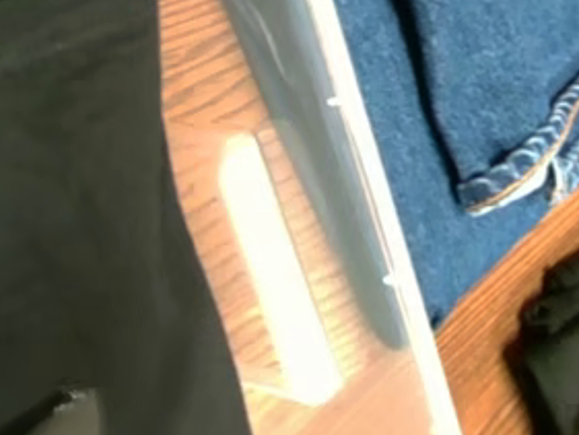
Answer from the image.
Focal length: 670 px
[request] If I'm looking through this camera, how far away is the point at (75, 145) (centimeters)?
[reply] 16.8 cm.
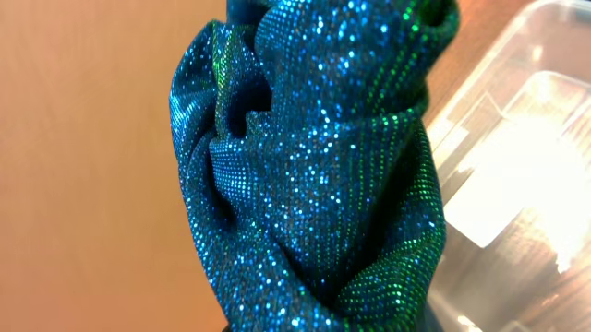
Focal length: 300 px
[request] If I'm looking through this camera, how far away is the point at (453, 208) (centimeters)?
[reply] 42.7 cm.
